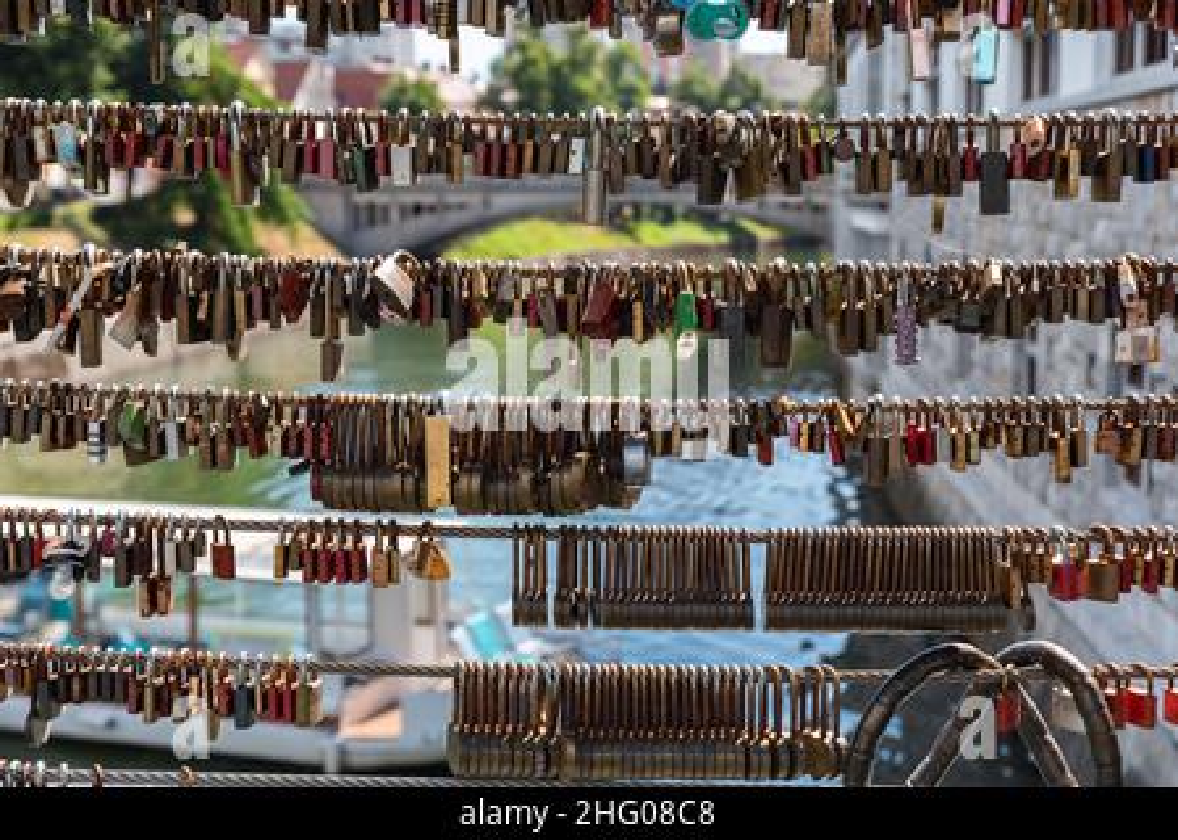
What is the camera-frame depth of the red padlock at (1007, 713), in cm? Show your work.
Edges: (1006, 687), (1009, 733)
Actual size across the line of sight ≈ 11.6 cm
Size in the image = √((1009 − 1006)² + (733 − 687)²) = 46 px
Focal length ≈ 1530 px
Depth = focal length × actual size / size in the image = 1530 × 11.6 / 46 = 385.8 cm
